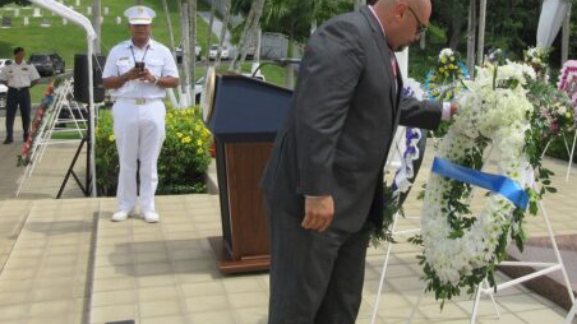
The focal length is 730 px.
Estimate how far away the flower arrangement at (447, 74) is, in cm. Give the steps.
Edges: (447, 47), (447, 101)
Physical size ≈ 26.0 cm
Apparent size = 101 − 47 = 54 px
Depth = focal length × physical size / apparent size = 730 × 26.0 / 54 = 351.5 cm
